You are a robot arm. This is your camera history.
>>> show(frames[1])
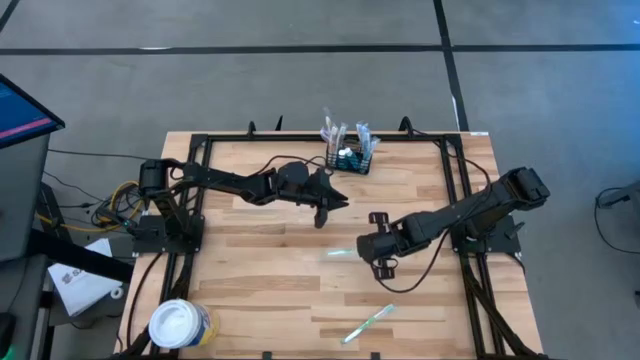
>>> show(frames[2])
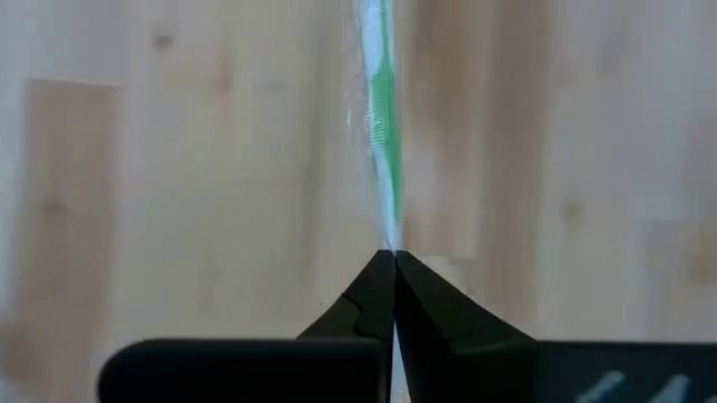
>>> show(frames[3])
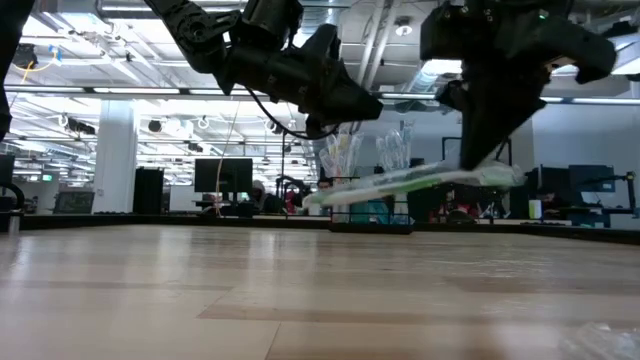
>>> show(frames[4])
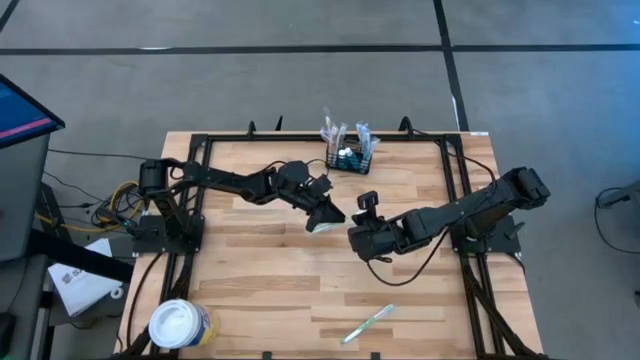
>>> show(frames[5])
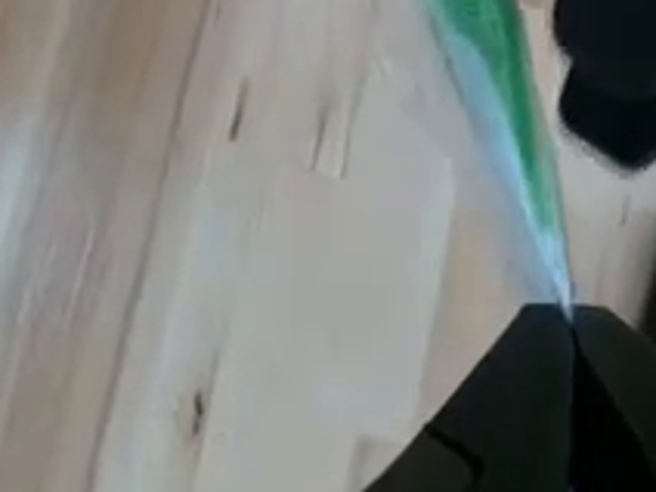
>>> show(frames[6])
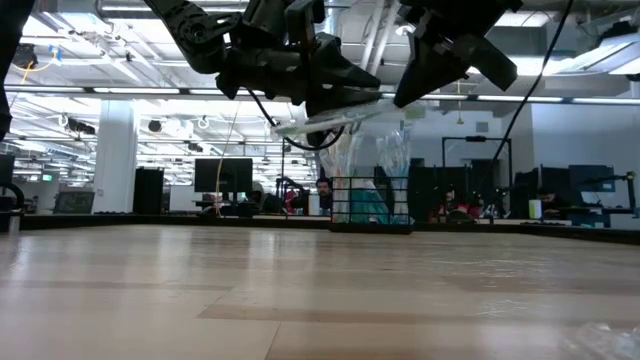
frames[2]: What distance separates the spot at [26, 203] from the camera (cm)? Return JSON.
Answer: {"result_cm": 16.5}
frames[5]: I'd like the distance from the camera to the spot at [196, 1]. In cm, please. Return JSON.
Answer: {"result_cm": 26.2}
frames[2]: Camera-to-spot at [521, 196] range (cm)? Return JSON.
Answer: {"result_cm": 20.0}
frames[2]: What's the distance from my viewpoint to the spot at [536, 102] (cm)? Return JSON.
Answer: {"result_cm": 20.1}
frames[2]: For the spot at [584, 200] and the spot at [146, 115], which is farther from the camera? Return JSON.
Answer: {"result": "spot at [584, 200]"}
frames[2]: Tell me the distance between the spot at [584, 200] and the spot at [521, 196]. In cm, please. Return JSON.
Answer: {"result_cm": 3.9}
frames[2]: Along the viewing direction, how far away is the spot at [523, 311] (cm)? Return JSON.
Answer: {"result_cm": 20.0}
